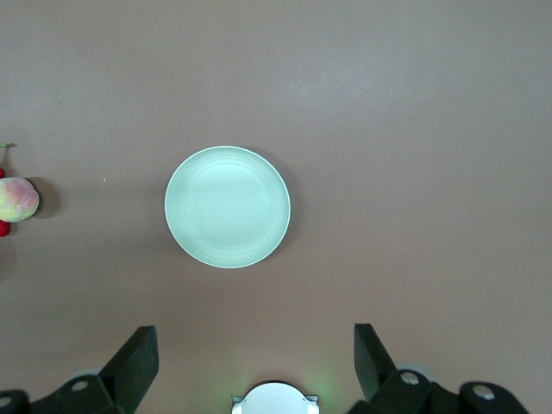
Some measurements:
For this image, determine the depth of pixel x=459, y=236. I need it in m. Return JSON. -> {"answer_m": 0.625}
Quick check: how far is pixel x=396, y=151 from pixel x=456, y=241? I need it in m. Return JSON. -> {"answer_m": 0.211}
What depth does the camera see pixel x=246, y=375 at? I need it in m. Return JSON. -> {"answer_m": 0.714}
By how much does the camera's distance to pixel x=339, y=315 exceed its distance to pixel x=255, y=83? I need it in m. Return JSON. -> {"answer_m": 0.104}
Tell me the distance between the camera and pixel x=396, y=151. I need it in m. Return JSON. -> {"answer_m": 0.590}
Guess how far pixel x=504, y=247 is from the lens. I need it in m. Return JSON. -> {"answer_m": 0.628}
Checking: how far is pixel x=456, y=241 from my camera right now? I need it in m. Return JSON. -> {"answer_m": 0.627}
